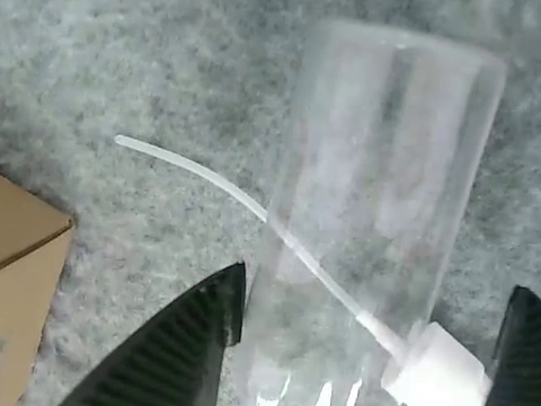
(1) What depth does the camera see point (x=498, y=231) at? (Unit: cm) Digits only.
Solution: 14.1
(2) Work out whether point (x=384, y=88) or point (x=86, y=298) is the more distant one.
Solution: point (x=86, y=298)
(3) Point (x=126, y=258) or point (x=535, y=118), farther from camera?
Solution: point (x=126, y=258)
(4) What distance is point (x=540, y=155) from the camera at? (Unit: cm) Digits only.
Solution: 13.2
(5) What's the camera's distance to point (x=404, y=258)? (Unit: cm) Digits only.
Solution: 14.6
